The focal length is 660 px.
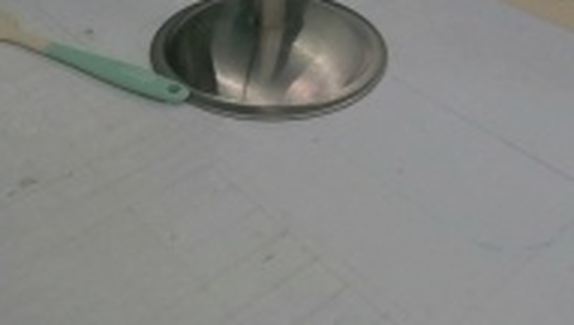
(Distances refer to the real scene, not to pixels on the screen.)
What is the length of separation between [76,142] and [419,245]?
181 mm

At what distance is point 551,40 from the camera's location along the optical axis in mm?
434

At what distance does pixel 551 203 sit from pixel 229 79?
180mm

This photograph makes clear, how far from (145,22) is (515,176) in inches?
9.85

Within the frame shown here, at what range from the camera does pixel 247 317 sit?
264 mm

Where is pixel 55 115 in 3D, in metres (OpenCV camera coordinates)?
(-0.130, -0.026, 0.355)

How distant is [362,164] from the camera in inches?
13.26

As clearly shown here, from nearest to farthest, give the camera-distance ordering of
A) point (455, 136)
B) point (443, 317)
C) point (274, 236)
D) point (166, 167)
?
point (443, 317), point (274, 236), point (166, 167), point (455, 136)

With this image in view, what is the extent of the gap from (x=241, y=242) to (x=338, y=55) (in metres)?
0.15

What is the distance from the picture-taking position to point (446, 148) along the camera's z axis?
348 millimetres

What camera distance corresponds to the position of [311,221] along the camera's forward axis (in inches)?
12.02

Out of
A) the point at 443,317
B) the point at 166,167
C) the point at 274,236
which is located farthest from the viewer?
the point at 166,167

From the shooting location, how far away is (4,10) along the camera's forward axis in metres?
0.44

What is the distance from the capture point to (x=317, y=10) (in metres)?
0.44

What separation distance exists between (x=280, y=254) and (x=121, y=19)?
0.752 ft

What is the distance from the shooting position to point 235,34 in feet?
1.34

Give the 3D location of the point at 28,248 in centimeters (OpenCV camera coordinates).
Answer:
(-11.6, 3.8, 28.3)

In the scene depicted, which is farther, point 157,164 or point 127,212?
point 157,164

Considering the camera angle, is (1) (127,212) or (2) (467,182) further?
(2) (467,182)

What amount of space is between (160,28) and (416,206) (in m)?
0.21

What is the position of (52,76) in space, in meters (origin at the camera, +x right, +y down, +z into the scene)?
(-0.142, -0.052, 0.383)

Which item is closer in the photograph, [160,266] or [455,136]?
[160,266]

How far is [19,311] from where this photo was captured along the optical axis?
0.26m
